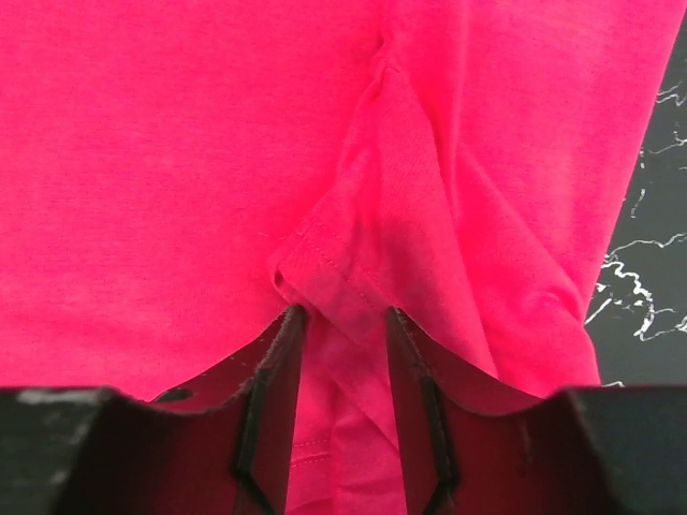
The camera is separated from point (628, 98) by 16.1cm.
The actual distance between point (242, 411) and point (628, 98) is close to 18.0cm.
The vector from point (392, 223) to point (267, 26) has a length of 6.9cm.
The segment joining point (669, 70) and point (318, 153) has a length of 15.1cm.
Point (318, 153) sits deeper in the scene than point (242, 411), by 7.3cm.
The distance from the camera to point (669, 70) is 16.9cm.
